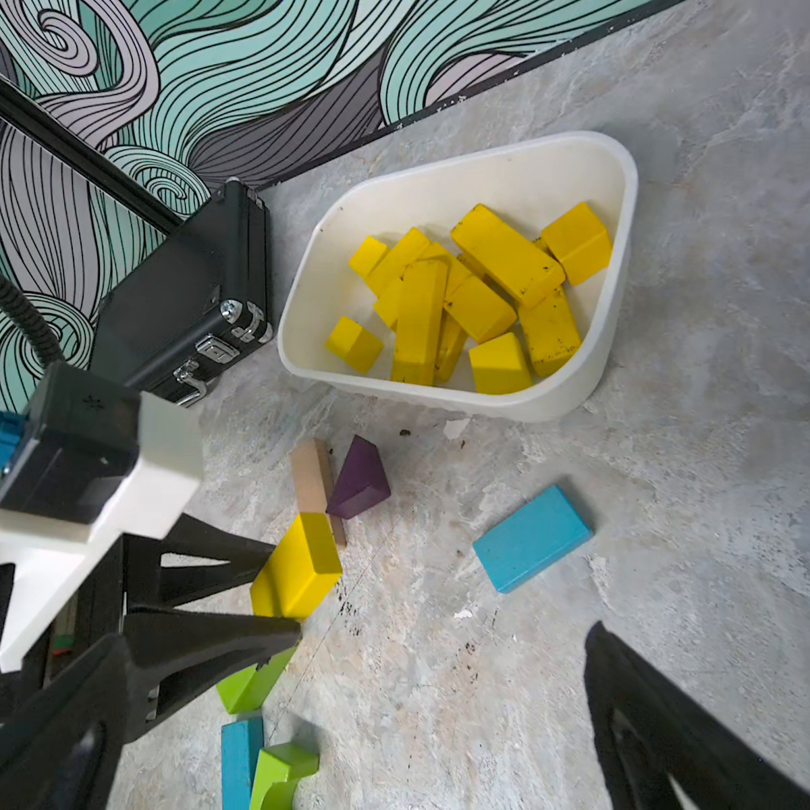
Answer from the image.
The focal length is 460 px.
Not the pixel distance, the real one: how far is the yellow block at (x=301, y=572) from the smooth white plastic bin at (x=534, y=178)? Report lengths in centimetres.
~27.2 centimetres.

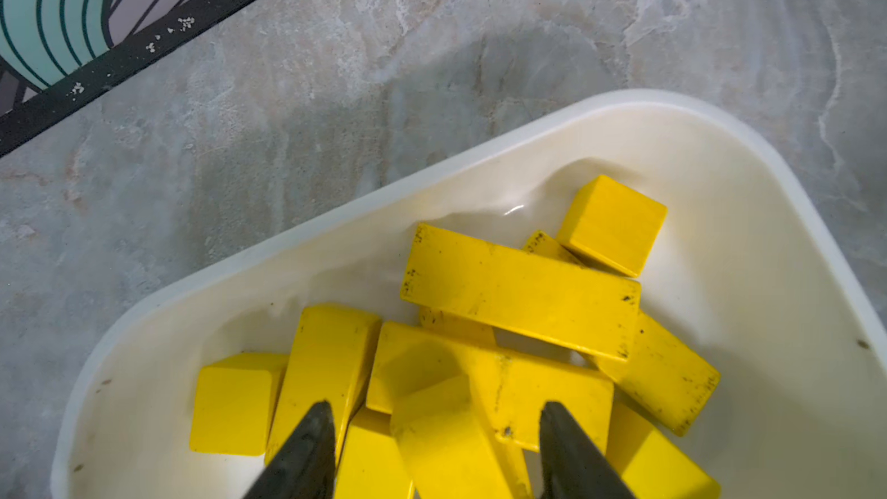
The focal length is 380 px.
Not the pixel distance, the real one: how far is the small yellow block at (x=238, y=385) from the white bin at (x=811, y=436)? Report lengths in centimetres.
~20.9 centimetres.

